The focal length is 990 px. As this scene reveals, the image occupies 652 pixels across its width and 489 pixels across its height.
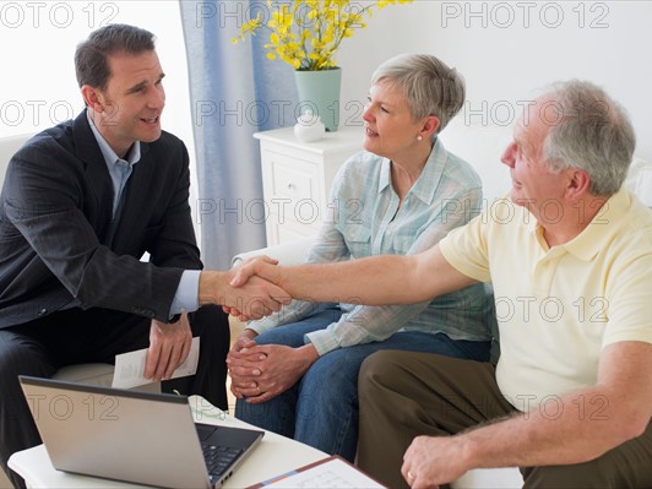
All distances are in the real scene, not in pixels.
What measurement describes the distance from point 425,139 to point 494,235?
41 cm

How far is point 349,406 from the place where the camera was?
222cm

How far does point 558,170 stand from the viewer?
6.34 feet

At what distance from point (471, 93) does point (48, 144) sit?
154 cm

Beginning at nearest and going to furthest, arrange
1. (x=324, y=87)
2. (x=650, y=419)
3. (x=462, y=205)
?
(x=650, y=419) → (x=462, y=205) → (x=324, y=87)

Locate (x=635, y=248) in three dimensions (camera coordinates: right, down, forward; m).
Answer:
(0.58, 0.01, 1.87)

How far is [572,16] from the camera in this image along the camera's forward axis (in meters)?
3.03

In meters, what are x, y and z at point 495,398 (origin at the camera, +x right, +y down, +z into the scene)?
(0.37, 0.34, 2.17)

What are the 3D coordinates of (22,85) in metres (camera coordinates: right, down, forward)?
(-1.08, -0.57, 3.53)

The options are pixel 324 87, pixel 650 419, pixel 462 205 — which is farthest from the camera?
pixel 324 87

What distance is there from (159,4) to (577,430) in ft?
8.53

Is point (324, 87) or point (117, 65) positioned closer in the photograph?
point (117, 65)

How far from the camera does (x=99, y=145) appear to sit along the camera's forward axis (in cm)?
259

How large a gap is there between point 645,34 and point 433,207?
935mm

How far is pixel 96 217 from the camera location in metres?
2.58

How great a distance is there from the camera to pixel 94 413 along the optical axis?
1.74 metres

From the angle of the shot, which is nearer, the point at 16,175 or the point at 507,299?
the point at 507,299

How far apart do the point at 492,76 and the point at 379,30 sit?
24.7 inches

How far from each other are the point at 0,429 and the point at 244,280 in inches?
26.8

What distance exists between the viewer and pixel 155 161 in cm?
271

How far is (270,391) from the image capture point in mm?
2325

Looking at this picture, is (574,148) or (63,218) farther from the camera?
(63,218)

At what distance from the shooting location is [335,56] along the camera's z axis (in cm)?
399
